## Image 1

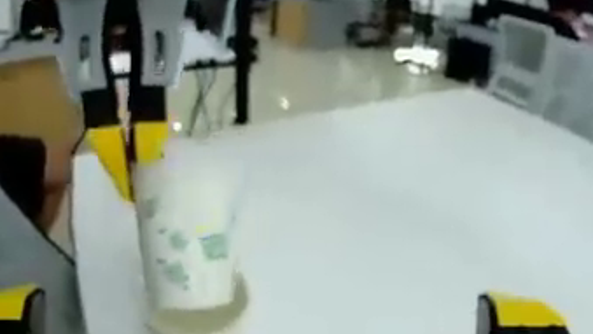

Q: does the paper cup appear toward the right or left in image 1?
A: left
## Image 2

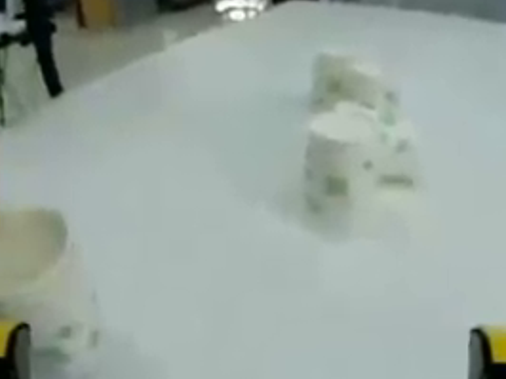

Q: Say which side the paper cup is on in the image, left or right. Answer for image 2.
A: right
